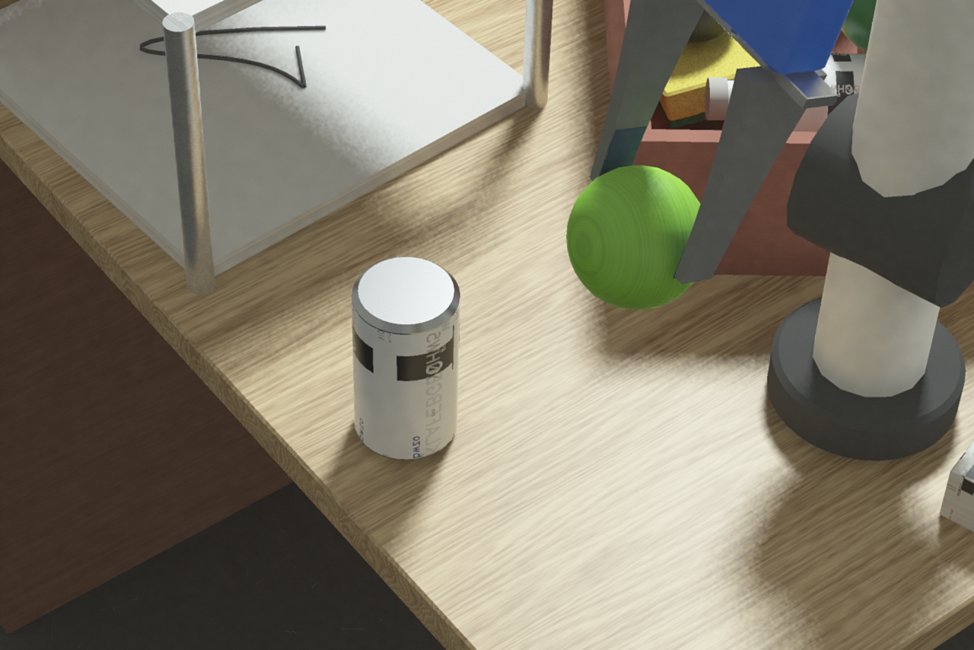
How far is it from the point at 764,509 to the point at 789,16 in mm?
542

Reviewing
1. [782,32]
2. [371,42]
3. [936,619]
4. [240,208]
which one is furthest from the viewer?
[371,42]

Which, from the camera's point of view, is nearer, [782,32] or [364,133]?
[782,32]

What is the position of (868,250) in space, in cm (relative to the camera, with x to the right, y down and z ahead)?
(22.6, -4.4, 137.5)

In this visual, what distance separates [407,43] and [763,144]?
29.80 inches

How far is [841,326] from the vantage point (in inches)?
56.89

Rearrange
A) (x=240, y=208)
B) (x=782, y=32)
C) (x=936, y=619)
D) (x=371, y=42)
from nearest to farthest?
(x=782, y=32), (x=936, y=619), (x=240, y=208), (x=371, y=42)

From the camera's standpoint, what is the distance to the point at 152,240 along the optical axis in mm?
1608

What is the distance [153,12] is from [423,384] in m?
0.29

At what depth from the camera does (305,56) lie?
173.0cm

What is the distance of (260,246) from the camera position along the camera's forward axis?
159.9 cm

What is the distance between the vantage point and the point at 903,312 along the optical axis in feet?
4.66

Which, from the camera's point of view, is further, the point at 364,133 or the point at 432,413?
the point at 364,133

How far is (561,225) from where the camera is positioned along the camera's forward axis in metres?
1.63

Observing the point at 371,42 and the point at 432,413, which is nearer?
the point at 432,413

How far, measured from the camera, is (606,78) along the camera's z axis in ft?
5.72

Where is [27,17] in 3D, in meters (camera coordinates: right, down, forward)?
(-0.347, -0.232, 1.754)

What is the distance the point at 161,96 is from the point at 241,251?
0.564 ft

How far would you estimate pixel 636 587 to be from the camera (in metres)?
1.41

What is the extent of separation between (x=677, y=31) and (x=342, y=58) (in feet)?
2.28

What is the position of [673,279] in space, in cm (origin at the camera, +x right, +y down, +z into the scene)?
(8.6, -2.1, 107.3)

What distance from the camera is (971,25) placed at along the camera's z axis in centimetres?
126.6

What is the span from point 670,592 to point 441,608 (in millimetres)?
139
